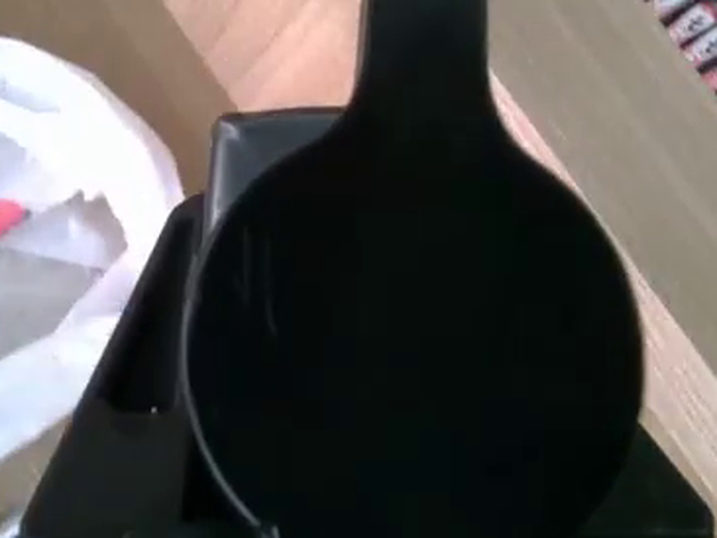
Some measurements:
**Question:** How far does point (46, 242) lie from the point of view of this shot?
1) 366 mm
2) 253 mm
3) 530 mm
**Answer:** 1

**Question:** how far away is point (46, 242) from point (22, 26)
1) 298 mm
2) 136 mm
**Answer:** 2

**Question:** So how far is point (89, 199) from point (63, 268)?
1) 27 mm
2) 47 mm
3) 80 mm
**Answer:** 2

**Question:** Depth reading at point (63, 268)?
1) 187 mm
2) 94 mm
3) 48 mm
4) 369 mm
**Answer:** 4

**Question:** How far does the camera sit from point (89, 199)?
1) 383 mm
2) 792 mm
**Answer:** 1

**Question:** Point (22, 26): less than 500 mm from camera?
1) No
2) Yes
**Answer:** 2

